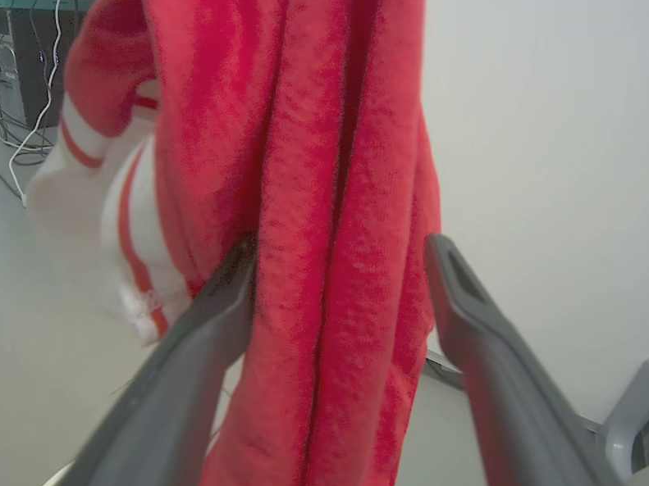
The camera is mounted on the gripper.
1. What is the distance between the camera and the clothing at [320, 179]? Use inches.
3.4 in
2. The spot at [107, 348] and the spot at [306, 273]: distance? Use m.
0.805 m
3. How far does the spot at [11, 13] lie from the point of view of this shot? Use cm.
125.8 cm
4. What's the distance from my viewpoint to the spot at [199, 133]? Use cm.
8.3 cm
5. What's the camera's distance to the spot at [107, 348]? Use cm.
76.4 cm
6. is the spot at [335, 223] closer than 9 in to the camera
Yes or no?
yes
